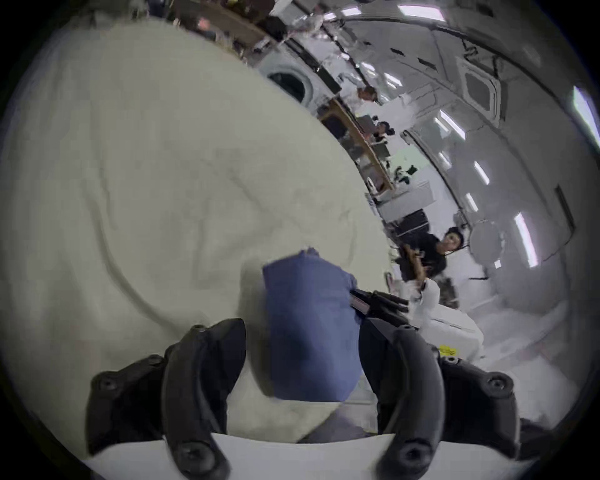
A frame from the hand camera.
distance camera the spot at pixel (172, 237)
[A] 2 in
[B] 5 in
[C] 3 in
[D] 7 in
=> [B]
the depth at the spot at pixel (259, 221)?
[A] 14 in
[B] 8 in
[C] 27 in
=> [B]
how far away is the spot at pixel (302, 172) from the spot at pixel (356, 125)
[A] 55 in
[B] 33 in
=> [A]
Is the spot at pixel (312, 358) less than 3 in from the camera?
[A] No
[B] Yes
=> [A]
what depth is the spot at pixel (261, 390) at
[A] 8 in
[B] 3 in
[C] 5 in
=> [C]
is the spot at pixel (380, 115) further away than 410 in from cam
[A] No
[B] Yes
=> [A]
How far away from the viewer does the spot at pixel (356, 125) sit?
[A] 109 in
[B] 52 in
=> [B]
